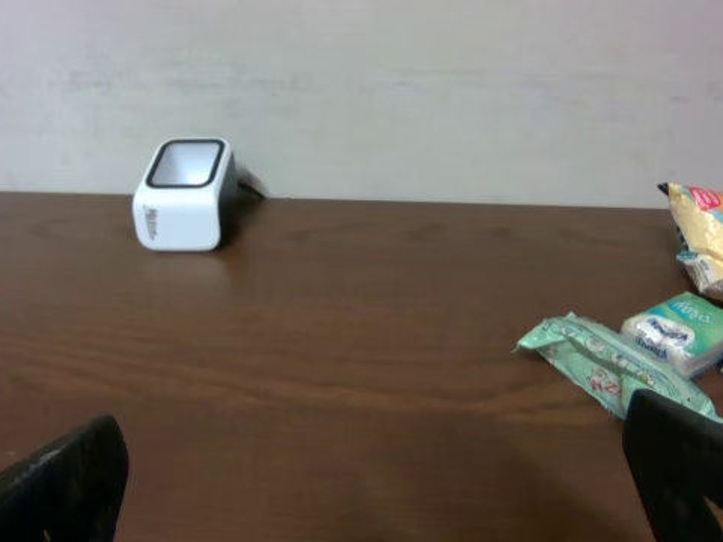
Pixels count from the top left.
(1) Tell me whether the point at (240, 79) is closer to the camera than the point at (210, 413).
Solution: No.
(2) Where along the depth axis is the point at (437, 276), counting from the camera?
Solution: 45.6 cm.
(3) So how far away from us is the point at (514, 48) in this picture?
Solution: 50.4 cm.
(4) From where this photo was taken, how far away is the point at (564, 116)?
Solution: 53.2 cm.
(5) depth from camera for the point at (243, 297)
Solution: 43.3 cm.
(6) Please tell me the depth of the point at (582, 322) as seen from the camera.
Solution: 33.4 cm.
